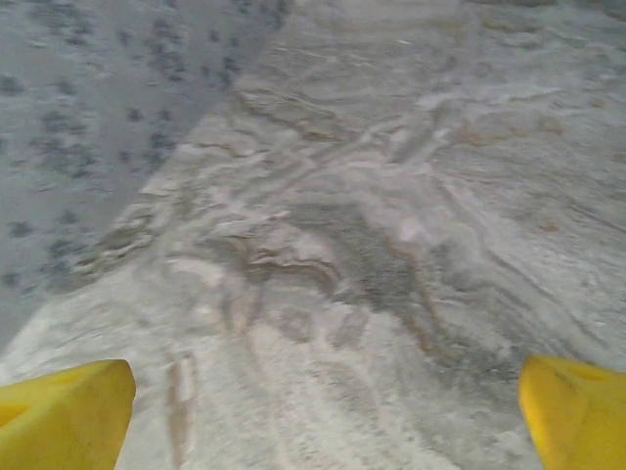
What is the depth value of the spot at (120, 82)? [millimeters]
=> 278 mm
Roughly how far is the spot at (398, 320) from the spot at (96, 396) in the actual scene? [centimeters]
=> 12.5 cm
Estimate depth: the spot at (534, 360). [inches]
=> 3.4 in
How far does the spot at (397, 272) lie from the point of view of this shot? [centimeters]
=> 18.8 cm
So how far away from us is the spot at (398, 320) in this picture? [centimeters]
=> 17.4 cm
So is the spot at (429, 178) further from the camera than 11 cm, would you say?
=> yep
